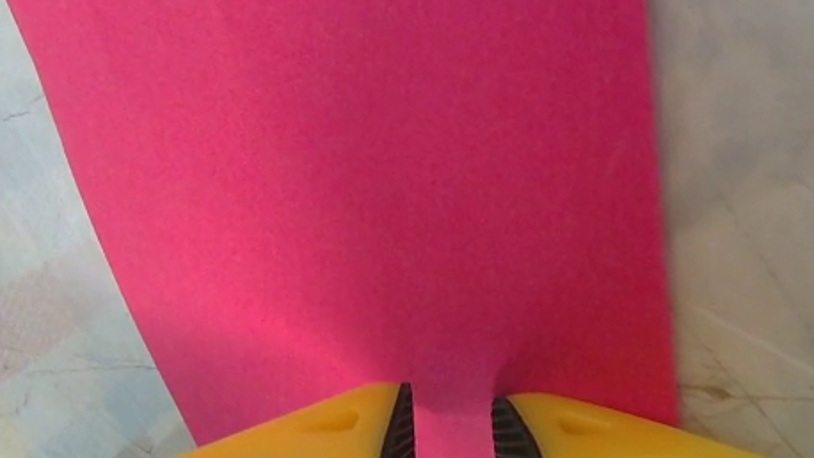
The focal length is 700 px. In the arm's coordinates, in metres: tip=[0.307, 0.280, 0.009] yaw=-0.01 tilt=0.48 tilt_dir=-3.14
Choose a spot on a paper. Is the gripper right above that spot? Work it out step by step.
Paper: at (359, 134)
Where the gripper would land: (466, 412)
Error right in the picture ≈ -0.012 m
Error up in the picture ≈ 0.039 m
Picture right, in the arm's axes = (cos(yaw), sin(yaw)) = (cos(-0.01), sin(-0.01)) = (1.000, -0.010)
Picture up, in the arm's axes = (-sin(yaw), cos(yaw)) = (0.010, 1.000)
Move = error right × picture right + error up × picture up = -0.012 × (1.000, -0.010) + 0.039 × (0.010, 1.000) = (-0.012, 0.039) m
New position = tip + move = (0.307, 0.280) + (-0.012, 0.039) = (0.295, 0.319) m
Length of the move = √((-0.012)² + 0.039²) = 0.041 m
Lined up (within 0.02 m)? 0.041 ≥ 0.02, so no
